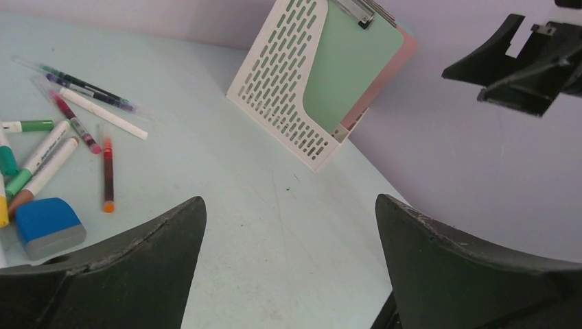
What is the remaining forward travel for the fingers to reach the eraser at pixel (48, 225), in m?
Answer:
approx. 0.050 m
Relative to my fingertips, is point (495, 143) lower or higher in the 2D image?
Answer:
higher
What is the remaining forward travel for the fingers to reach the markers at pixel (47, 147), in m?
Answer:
approx. 0.148 m
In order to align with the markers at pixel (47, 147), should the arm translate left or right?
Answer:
left
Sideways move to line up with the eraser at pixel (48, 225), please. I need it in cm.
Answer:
left 22.6 cm
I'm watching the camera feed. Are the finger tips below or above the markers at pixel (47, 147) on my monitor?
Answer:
below
